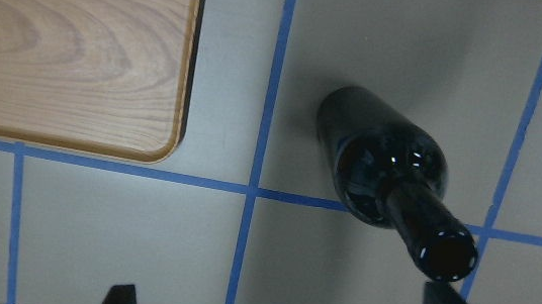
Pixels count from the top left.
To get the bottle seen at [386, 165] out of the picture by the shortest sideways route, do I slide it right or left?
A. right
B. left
A.
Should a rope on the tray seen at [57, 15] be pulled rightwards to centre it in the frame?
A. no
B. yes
B.
